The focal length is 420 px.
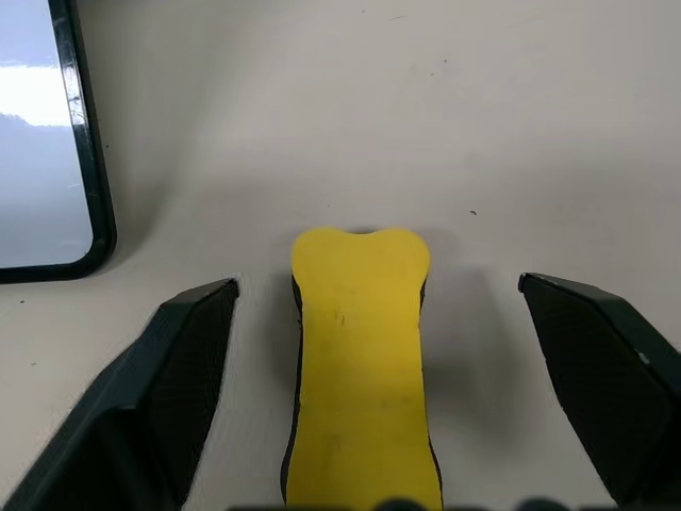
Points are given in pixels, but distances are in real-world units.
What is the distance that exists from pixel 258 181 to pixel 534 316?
8.1 cm

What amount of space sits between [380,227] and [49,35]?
93 mm

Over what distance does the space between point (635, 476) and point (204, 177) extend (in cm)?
11.6

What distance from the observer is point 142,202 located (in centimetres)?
11.7

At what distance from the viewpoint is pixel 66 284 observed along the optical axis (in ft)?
0.36

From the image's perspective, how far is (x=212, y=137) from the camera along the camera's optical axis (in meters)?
0.12

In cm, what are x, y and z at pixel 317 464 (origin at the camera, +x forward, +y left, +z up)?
(8.5, 0.4, -4.3)

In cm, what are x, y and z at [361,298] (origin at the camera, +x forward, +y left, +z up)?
(10.0, -0.6, -1.0)

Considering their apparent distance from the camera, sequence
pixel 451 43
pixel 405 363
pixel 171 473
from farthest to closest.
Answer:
pixel 451 43 → pixel 405 363 → pixel 171 473

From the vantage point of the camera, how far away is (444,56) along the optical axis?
13.2cm

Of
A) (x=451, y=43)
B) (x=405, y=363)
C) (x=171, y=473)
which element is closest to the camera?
(x=171, y=473)

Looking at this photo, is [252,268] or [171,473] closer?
[171,473]

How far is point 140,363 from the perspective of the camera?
0.210 feet

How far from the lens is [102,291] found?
110 mm

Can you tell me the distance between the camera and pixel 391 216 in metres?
0.12

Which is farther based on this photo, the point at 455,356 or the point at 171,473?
the point at 455,356

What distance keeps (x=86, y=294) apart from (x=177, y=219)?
30 millimetres

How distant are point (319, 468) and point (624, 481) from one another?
5.3cm

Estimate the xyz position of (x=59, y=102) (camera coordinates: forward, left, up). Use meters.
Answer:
(0.099, 0.066, 0.036)

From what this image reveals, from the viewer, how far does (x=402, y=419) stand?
0.09 m

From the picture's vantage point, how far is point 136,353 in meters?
0.07

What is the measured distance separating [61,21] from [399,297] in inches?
4.04
